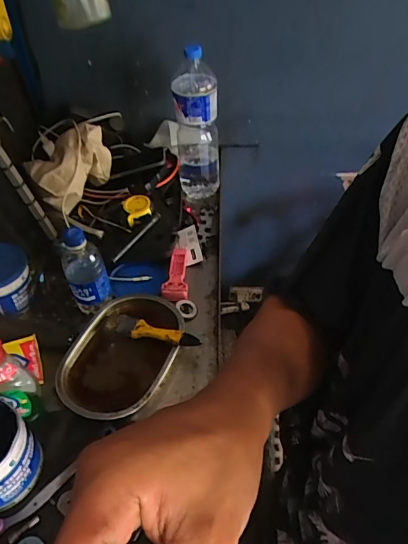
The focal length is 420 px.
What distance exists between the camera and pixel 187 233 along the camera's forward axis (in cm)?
83.5

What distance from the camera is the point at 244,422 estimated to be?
0.695ft

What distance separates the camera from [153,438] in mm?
191

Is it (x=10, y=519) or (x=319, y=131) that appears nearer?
(x=10, y=519)

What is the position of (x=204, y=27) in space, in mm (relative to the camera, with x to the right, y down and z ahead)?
(1, -407, 701)

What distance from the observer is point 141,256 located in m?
0.77

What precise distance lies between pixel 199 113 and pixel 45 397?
563mm

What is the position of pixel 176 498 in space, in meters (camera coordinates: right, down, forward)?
(-0.012, 0.097, 0.180)

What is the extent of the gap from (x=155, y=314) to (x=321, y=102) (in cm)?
64.0

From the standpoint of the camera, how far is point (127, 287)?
76.1cm

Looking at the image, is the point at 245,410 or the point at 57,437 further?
the point at 57,437

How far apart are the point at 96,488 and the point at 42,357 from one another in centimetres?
54.2

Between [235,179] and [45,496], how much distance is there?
2.730 ft

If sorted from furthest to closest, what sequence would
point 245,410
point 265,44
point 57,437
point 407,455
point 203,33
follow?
point 265,44, point 203,33, point 57,437, point 407,455, point 245,410

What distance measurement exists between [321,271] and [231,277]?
98.4cm

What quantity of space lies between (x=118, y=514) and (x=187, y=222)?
74.0 cm

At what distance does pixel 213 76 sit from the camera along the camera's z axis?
0.83 meters

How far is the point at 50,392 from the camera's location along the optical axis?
63.2 cm

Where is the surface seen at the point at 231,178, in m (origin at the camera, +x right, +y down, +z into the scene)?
(0.073, -0.243, 1.097)

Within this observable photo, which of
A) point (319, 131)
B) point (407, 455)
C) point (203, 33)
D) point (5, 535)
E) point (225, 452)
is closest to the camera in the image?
point (225, 452)

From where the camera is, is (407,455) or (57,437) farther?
(57,437)

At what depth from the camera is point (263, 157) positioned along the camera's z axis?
42.83 inches

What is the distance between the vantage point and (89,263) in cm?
66.2
